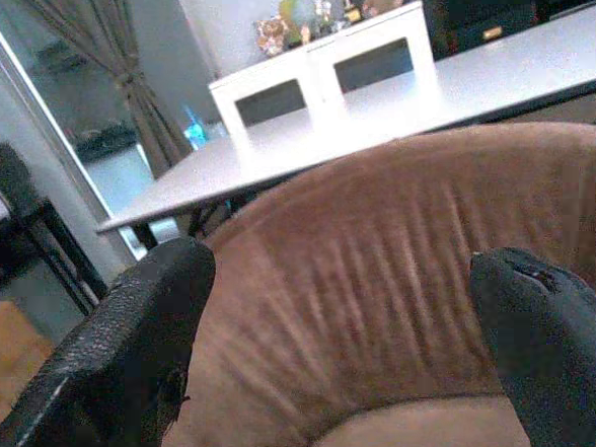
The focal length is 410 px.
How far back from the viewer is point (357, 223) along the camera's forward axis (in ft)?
1.999

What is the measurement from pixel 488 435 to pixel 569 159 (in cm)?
37.3

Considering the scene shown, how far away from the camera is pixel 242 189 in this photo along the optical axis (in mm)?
796

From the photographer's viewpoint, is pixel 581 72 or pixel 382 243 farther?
pixel 581 72

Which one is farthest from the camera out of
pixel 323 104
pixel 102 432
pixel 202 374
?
pixel 323 104

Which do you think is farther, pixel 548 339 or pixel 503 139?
pixel 503 139

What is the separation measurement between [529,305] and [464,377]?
596mm

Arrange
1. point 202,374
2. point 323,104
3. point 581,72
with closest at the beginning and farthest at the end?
point 202,374 < point 581,72 < point 323,104

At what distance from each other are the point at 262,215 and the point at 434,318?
11.94 inches

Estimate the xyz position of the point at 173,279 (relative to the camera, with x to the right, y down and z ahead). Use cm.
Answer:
(-2.3, 1.0, 7.8)

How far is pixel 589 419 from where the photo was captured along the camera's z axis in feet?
0.197

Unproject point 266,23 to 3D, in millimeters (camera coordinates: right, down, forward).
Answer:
(-118, -742, 1543)

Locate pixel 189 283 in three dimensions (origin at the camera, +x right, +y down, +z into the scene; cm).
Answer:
(-2.2, 1.2, 8.4)

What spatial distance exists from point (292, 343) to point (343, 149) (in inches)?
14.28

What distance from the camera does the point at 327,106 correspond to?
1.188 meters

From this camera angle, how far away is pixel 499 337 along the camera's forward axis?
0.087 metres

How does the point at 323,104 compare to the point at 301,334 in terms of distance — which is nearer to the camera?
the point at 301,334

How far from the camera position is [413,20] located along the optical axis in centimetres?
118.6

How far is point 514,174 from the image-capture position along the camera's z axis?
52.9cm

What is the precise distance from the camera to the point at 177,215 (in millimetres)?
857

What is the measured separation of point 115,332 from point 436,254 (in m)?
0.555

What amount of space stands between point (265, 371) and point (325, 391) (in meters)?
0.107

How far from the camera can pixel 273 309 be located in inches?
23.88
